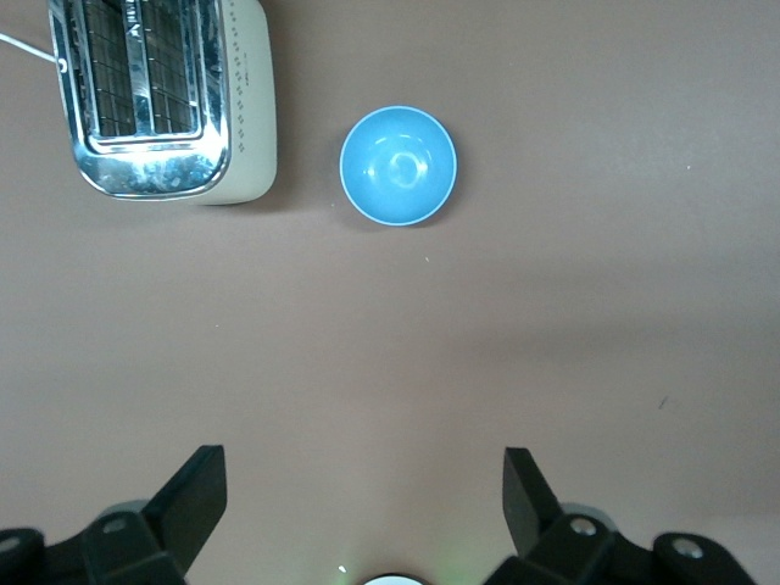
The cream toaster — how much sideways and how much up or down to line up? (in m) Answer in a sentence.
The sideways and vertical offset from the gripper's axis to the cream toaster is 0.20 m left and 0.22 m up.
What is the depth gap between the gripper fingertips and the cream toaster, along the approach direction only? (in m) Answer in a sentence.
The remaining forward travel before the fingers are even with the cream toaster is 0.29 m.
